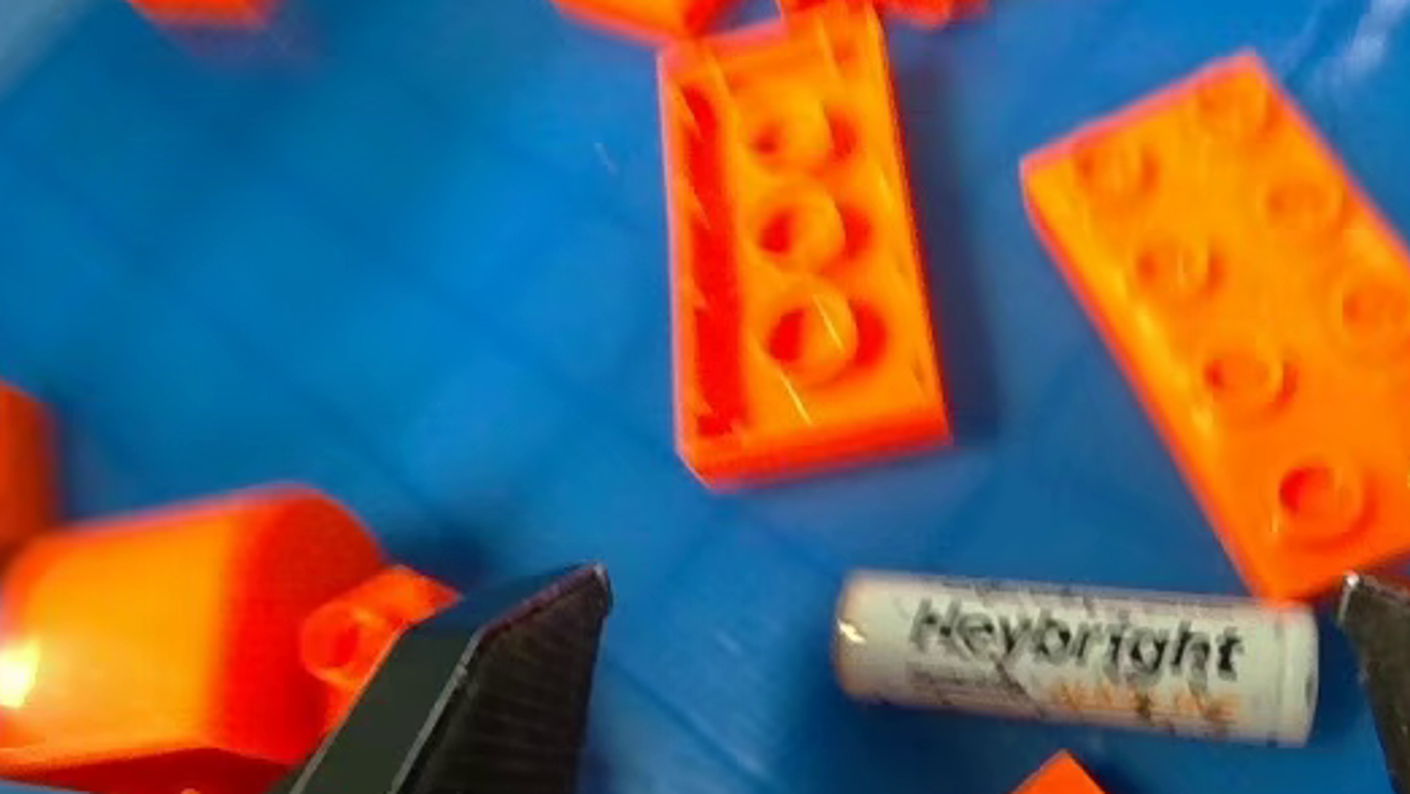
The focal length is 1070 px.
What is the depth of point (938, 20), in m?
0.154
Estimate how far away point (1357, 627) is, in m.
0.093
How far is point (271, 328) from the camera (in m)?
0.164
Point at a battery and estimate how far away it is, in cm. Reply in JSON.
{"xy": [1073, 663], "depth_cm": 10.9}
